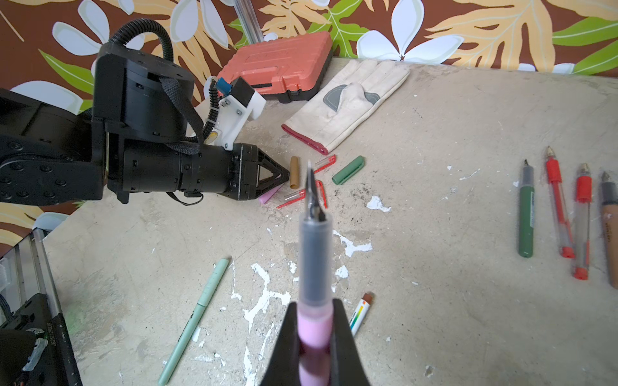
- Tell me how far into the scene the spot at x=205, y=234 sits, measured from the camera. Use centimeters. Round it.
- 34 cm
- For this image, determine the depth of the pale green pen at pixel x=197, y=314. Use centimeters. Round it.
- 27 cm
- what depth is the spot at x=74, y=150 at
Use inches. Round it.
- 7 in
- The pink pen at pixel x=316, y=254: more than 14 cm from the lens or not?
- No
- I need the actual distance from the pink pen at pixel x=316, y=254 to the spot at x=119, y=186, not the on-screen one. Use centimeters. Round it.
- 23 cm
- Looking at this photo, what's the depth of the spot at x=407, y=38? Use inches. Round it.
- 18 in
